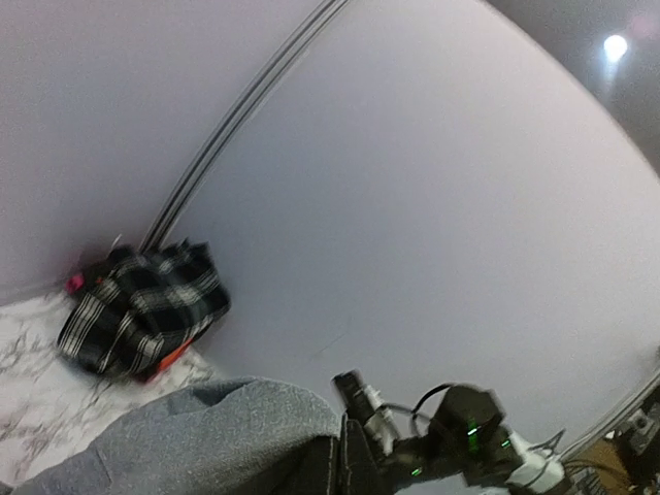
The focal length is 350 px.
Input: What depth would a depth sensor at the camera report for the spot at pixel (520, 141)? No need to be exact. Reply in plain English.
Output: The spot at pixel (520, 141) sits about 55 centimetres away.
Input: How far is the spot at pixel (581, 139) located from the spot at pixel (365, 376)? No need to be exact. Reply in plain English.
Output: approx 63 centimetres
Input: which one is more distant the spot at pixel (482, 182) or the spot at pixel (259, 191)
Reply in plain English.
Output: The spot at pixel (259, 191) is deeper.
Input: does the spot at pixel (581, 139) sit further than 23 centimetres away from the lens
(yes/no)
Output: yes
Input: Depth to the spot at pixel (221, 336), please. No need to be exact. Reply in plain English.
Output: About 75 centimetres.
